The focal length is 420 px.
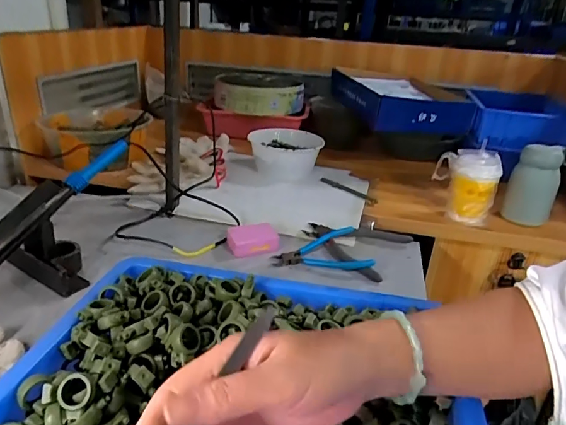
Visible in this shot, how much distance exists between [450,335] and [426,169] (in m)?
0.862

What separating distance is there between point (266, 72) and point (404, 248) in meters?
0.893

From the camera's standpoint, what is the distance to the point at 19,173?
94.8 cm

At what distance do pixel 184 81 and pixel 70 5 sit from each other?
41.5 centimetres

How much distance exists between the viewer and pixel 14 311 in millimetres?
533

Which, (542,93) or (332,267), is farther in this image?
(542,93)

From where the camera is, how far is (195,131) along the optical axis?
128.7cm

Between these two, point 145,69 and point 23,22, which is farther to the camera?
point 145,69

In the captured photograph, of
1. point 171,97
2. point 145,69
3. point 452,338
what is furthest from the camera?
point 145,69

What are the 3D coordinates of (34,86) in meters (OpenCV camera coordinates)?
(-0.553, -0.279, 0.943)

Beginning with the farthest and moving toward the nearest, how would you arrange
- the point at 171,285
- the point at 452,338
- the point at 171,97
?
the point at 171,97 > the point at 171,285 > the point at 452,338

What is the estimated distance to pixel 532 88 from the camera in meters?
1.225

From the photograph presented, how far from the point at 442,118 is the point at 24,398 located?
0.902 metres

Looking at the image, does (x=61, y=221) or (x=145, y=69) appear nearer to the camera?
(x=61, y=221)

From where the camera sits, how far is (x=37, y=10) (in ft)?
3.653

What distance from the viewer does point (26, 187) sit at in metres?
0.935

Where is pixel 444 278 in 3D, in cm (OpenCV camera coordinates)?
(31.6, 12.9, 83.1)

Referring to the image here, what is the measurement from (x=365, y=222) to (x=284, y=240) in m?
0.174

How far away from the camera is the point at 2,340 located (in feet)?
1.551

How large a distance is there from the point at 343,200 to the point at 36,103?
2.342 ft

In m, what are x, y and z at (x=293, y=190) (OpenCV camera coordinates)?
(0.021, -0.045, 0.877)

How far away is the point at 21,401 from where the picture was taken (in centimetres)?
32.9

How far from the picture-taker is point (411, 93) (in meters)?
1.189
